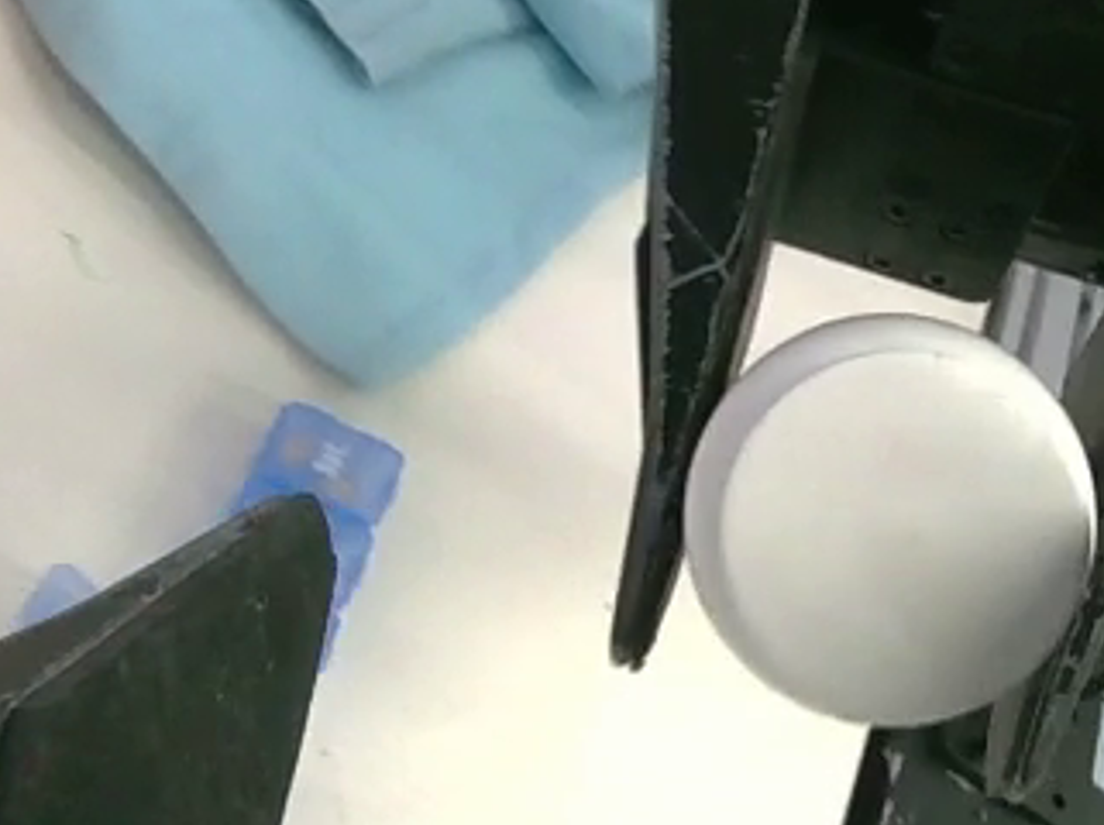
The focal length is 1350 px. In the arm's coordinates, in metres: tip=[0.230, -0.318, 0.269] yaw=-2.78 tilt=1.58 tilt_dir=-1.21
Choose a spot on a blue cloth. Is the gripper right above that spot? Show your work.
Blue cloth: at (355, 104)
Where the gripper would land: (711, 514)
Gap right in the picture ≈ -0.018 m
Gap up in the picture ≈ 0.298 m
Picture right, in the arm's axes = (cos(yaw), sin(yaw)) = (cos(-2.78), sin(-2.78)) = (-0.935, -0.354)
Picture up, in the arm's axes = (-sin(yaw), cos(yaw)) = (0.354, -0.935)
Move = gap right × picture right + gap up × picture up = -0.018 × (-0.935, -0.354) + 0.298 × (0.354, -0.935) = (0.122, -0.272) m
Goal = tip + move = (0.230, -0.318) + (0.122, -0.272) = (0.352, -0.590) m
Distance to move = √(0.122² + (-0.272)²) = 0.298 m
Lined up (within 0.02 m)? 0.298 ≥ 0.02, so no
